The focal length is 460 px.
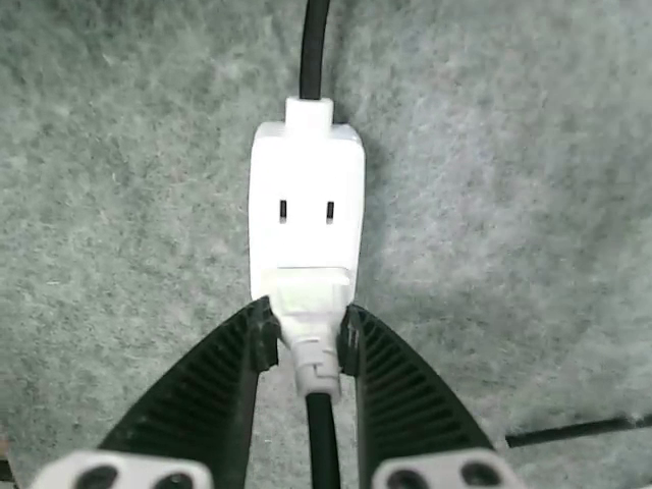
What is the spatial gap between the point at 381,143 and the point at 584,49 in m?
0.054

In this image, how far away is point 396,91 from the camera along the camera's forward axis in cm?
12.1

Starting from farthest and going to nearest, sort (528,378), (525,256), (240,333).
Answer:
(528,378) > (525,256) > (240,333)

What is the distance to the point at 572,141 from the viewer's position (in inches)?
4.86

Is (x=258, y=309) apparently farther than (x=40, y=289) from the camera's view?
No

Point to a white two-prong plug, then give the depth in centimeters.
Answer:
[311, 330], 11.8 centimeters

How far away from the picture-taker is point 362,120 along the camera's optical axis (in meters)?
0.126

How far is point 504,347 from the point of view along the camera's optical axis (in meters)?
0.156

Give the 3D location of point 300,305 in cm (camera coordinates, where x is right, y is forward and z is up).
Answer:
(-0.9, 12.1, -1.6)

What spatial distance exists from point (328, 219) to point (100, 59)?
7.5cm

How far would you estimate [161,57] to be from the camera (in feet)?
0.398

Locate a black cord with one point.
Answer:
(317, 42)

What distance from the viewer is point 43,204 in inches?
5.67

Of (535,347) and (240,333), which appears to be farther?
(535,347)

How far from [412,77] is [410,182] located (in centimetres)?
2.9

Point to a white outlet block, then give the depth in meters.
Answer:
(307, 204), 0.113 meters

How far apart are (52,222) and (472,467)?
14.1cm

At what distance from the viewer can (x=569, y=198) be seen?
5.15 inches

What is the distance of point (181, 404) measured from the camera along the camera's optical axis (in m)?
0.088

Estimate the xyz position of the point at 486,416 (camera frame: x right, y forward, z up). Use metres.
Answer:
(0.056, 0.171, -0.064)
